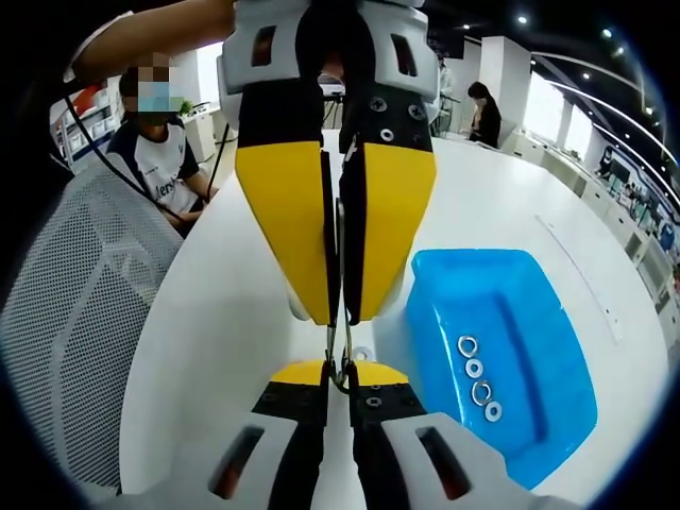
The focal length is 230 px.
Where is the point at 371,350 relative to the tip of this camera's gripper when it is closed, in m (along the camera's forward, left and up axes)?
(0.023, -0.016, -0.002)

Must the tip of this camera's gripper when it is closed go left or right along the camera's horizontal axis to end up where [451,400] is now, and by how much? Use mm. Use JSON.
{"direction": "right", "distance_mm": 50}

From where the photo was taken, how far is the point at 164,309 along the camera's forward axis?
158 millimetres

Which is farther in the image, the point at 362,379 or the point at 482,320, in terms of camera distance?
the point at 482,320

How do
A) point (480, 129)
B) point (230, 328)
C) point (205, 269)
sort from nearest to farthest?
1. point (230, 328)
2. point (205, 269)
3. point (480, 129)

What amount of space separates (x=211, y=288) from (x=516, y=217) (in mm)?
440

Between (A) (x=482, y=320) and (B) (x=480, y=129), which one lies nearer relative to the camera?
(A) (x=482, y=320)

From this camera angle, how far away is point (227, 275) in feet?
0.63

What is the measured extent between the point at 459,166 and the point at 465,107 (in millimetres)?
3301

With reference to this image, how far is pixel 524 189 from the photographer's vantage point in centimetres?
39.1

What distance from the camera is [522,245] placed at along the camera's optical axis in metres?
0.24

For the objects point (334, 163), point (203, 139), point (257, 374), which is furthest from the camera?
point (203, 139)

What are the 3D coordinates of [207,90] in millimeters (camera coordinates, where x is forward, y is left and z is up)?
(2795, 2575, 3228)

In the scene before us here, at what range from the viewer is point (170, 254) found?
0.21m

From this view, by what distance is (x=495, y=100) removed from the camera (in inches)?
92.83

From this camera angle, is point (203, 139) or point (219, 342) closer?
point (219, 342)

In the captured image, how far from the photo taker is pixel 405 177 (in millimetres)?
53

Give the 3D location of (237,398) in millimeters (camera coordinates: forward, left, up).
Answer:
(116, 70, -93)

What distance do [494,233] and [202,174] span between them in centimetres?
103.9

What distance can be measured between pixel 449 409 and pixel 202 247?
268 millimetres

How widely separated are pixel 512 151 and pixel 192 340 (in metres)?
4.00

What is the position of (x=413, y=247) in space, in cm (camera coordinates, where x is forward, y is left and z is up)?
(22.7, -7.5, 1.3)

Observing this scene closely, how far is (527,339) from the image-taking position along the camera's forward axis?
0.13 metres

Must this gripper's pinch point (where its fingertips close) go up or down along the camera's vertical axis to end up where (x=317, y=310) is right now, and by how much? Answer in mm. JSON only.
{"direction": "up", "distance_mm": 48}

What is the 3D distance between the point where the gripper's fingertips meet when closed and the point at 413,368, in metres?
0.05

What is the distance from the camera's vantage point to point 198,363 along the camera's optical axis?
13.0cm

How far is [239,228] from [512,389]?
31.4cm
